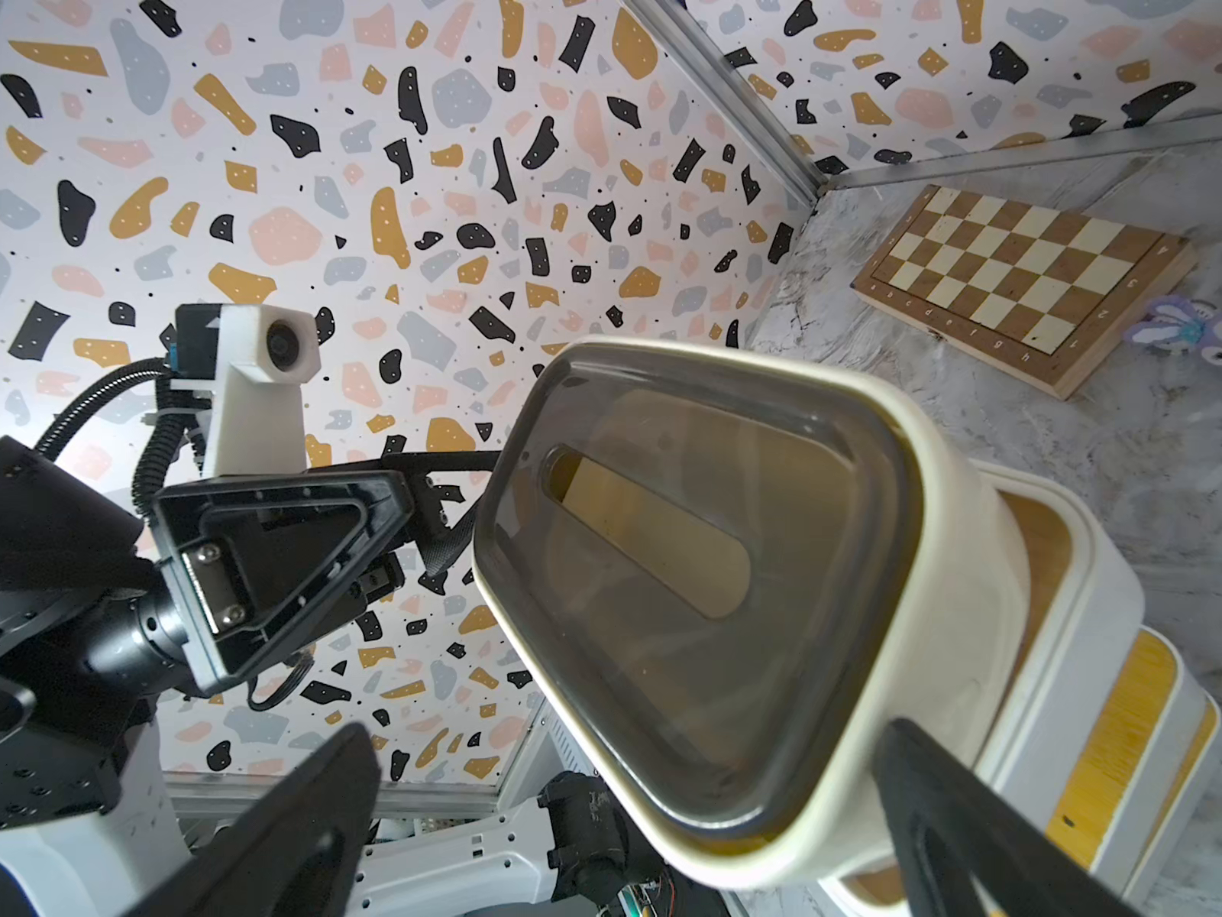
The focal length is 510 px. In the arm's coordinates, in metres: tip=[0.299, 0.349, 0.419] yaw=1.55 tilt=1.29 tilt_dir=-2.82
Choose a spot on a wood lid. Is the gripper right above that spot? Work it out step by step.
Wood lid: pixel (1044, 556)
Where the gripper would land: (1145, 851)
Gap right in the picture ≈ 0.060 m, after correcting for the viewing angle (in raw pixels, the point is left of the landing spot)
Gap up in the picture ≈ 0.044 m
Picture right, in the arm's axes = (cos(yaw), sin(yaw)) = (cos(1.55), sin(1.55)) = (0.021, 1.000)
Picture up, in the arm's axes = (-sin(yaw), cos(yaw)) = (-1.000, 0.021)
Move = gap right × picture right + gap up × picture up = 0.060 × (0.021, 1.000) + 0.044 × (-1.000, 0.021) = (-0.043, 0.061) m
Goal = tip + move = (0.299, 0.349) + (-0.043, 0.061) = (0.256, 0.410) m
Distance to move = √((-0.043)² + 0.061²) = 0.075 m
Lined up (within 0.02 m)? 0.075 ≥ 0.02, so no
